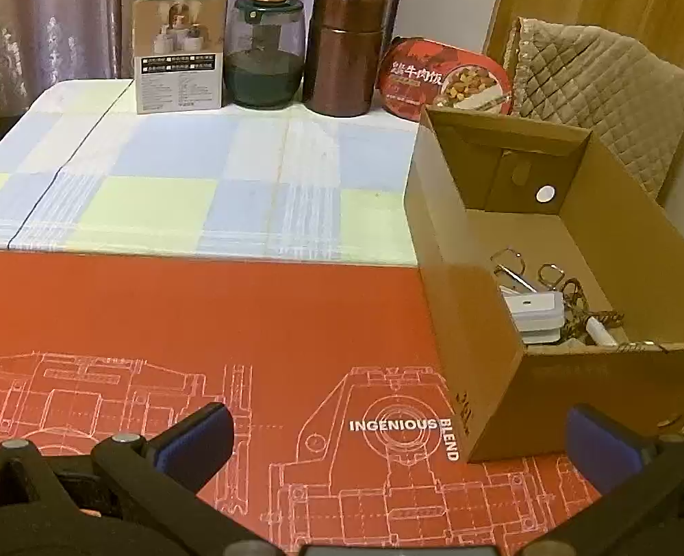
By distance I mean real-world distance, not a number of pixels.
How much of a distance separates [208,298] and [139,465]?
1.269ft

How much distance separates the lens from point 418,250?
0.526 metres

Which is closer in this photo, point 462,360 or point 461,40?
point 462,360

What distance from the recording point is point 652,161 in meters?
0.876

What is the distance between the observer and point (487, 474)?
352 mm

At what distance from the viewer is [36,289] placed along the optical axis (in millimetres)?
441

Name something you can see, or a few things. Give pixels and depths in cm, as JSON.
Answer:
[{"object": "counter", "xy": [174, 190], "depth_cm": 57.5}, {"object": "white carton", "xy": [181, 47], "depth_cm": 65.2}, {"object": "red printed sheet", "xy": [139, 342], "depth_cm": 41.3}]

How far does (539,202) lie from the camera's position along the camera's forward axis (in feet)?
1.980

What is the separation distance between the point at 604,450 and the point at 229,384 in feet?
1.088

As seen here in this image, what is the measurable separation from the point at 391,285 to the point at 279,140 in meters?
0.300

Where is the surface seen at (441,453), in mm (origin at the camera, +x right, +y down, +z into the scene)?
(73, 132, 364)

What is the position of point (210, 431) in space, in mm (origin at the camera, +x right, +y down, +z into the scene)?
(-33, 37, 119)

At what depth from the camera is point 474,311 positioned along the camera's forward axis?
1.149 ft

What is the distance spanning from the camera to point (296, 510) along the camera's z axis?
0.321 meters

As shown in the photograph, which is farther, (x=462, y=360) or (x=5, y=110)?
(x=5, y=110)

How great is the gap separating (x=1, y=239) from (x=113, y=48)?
127.3 centimetres

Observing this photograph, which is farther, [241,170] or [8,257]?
[241,170]

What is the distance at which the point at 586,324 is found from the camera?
44.7 centimetres
